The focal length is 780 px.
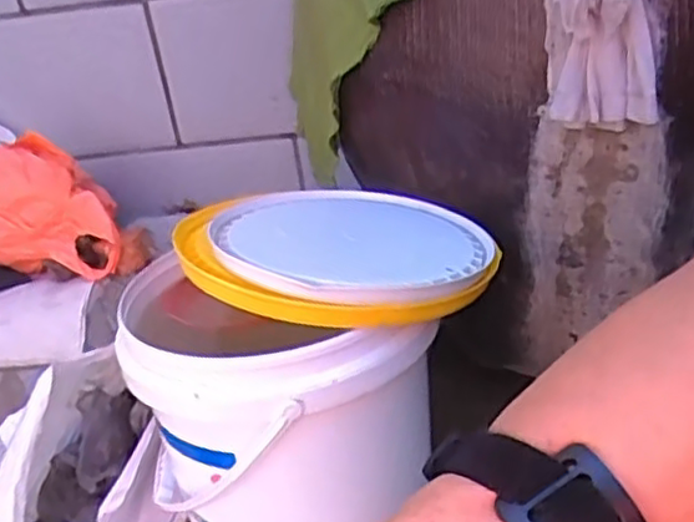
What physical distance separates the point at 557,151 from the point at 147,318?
425mm

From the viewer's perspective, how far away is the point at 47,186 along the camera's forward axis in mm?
1201

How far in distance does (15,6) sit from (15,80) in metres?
0.14

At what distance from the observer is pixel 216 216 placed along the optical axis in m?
0.77

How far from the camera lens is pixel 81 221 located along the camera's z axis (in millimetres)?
1202

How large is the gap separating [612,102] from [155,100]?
94.3cm

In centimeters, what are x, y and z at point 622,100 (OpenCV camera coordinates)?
(24.2, -14.1, 67.6)

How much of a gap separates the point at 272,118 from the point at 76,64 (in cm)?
35.3

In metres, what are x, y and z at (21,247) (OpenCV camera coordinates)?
(-0.486, -0.021, 1.189)

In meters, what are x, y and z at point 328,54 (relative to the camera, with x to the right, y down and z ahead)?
(-0.019, -0.214, 0.808)

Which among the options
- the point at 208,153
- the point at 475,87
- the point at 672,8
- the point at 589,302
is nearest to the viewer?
the point at 672,8

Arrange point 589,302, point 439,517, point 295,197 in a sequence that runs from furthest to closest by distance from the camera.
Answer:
point 589,302 > point 295,197 > point 439,517

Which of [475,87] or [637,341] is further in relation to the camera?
[475,87]

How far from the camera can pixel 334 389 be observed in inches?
25.02

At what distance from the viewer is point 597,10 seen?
64.0 cm

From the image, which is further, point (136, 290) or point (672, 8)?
point (136, 290)

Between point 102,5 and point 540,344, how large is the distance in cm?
91.2

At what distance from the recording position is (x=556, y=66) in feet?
2.28

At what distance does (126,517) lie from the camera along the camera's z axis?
868 mm

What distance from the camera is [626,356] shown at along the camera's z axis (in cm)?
25.3

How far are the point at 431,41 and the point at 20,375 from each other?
71.8 cm

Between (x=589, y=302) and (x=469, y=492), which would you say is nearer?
(x=469, y=492)

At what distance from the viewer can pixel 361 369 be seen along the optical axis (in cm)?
64.5
